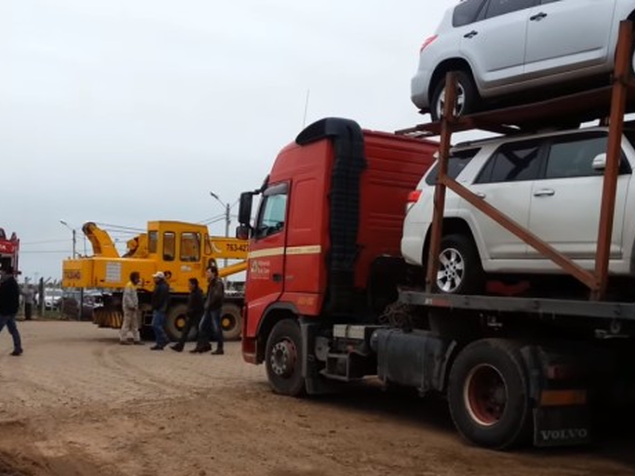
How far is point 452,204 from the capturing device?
26.5ft

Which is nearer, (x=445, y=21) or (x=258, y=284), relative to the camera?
(x=445, y=21)

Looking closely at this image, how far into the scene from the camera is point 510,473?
640 cm

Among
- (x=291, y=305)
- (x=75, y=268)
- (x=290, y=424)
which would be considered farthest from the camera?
(x=75, y=268)

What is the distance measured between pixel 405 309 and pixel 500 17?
3086mm

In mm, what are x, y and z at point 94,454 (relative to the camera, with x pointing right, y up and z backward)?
(-1816, -1767, -7045)

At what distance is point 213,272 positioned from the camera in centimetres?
1678

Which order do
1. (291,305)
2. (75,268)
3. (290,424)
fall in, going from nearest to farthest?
(290,424), (291,305), (75,268)

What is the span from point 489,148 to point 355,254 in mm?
2600

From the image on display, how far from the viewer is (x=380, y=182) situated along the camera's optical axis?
10350 millimetres

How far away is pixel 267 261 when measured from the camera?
11257 mm

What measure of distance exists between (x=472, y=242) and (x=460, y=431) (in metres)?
1.72

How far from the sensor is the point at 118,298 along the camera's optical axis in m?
20.6

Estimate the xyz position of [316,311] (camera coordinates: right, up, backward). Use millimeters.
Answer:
(-7, -860, -10090)

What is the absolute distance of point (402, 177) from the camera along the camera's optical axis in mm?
10507

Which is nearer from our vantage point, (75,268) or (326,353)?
(326,353)

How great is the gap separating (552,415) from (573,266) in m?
1.25

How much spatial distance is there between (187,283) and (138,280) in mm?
1719

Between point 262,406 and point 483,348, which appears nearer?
point 483,348

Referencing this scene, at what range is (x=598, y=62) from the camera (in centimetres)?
705

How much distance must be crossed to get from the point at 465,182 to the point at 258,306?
13.5ft

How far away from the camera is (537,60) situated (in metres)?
7.57

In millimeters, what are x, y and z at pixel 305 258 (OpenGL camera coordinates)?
(-141, -250, -10359)
